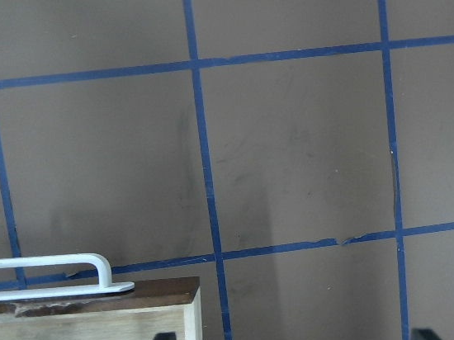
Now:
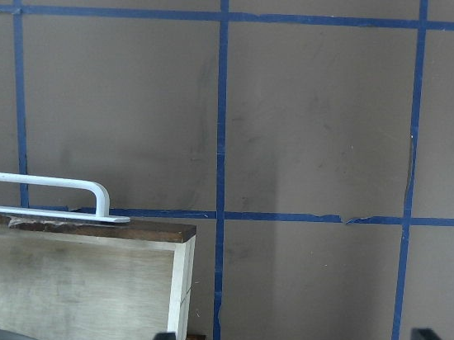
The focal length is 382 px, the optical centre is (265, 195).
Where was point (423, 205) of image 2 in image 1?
[412, 216]
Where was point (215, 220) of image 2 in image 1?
[214, 263]
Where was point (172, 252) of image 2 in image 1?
[180, 310]
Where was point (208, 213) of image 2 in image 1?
[206, 256]
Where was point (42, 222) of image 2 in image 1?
[48, 305]
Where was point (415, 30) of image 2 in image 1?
[379, 52]
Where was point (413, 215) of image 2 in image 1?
[404, 227]
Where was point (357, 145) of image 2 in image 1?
[340, 168]
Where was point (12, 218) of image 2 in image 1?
[17, 305]
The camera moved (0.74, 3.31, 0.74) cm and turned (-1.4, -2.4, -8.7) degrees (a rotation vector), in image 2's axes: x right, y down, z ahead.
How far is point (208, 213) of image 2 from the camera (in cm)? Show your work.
Same point in image 1: (206, 256)
Lens distortion: small
Corrected for the turn = (206, 256) rotated by (1.4, 2.4, 8.7) degrees = (215, 238)
Shift in y = 238 - 213 = 25 px
Pixels from centre = 238 - 195 = 43 px
Depth = (focal length * move down - pixels from centre * move ahead) / shift = (382 * 3.31 - 43 * 0.74) / 25 = (1264.42 - 31.82) / 25 = 1232.6 / 25 = 49.3 cm
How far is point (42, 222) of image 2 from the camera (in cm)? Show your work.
Same point in image 1: (48, 305)
Lens distortion: small
Corrected for the turn = (48, 305) rotated by (1.4, 2.4, 8.7) degrees = (57, 261)
Shift in y = 261 - 222 = 39 px
Pixels from centre = 261 - 195 = 66 px
Depth = (focal length * move down - pixels from centre * move ahead) / shift = (382 * 3.31 - 66 * 0.74) / 39 = (1264.42 - 48.84) / 39 = 1215.58 / 39 = 31.2 cm
